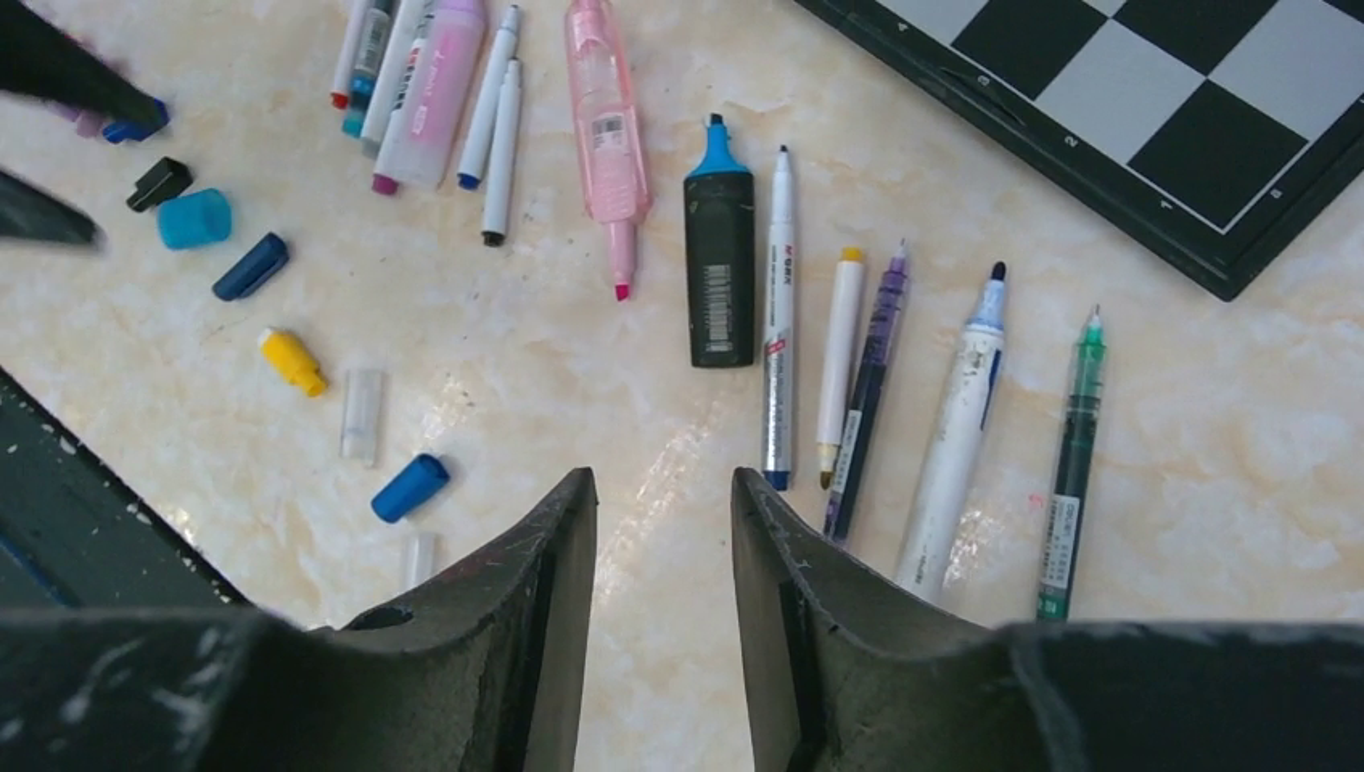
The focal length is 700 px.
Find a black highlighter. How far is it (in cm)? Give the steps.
Location: (718, 185)
Endpoints: (716, 114), (724, 367)
Size in the image = √((724 − 716)² + (367 − 114)²) = 253 px
Real size ≈ 9.9 cm
Distance from the camera = focal length × real size ÷ size in the image = 700 × 9.9 ÷ 253 = 27.4 cm
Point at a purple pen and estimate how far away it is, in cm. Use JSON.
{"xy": [859, 422], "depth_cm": 24.9}
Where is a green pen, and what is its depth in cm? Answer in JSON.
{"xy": [1086, 369], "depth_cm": 23.3}
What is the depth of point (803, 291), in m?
0.267
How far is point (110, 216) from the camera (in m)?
0.373
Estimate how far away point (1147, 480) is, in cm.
23.0
